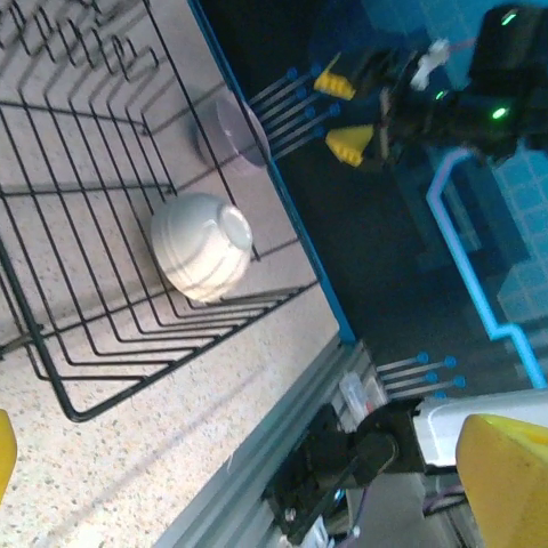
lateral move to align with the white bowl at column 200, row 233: left: 3 cm
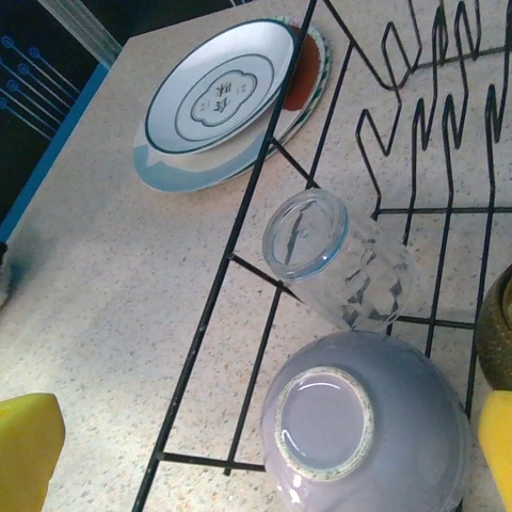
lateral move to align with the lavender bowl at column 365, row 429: right: 4 cm
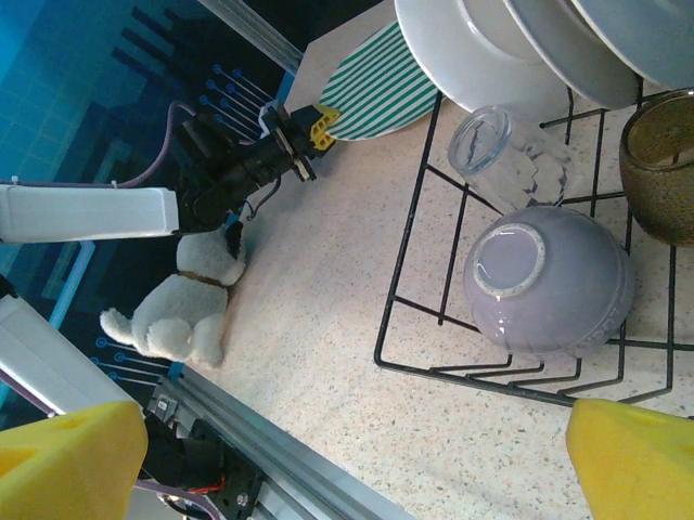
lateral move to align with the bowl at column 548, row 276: right: 12 cm
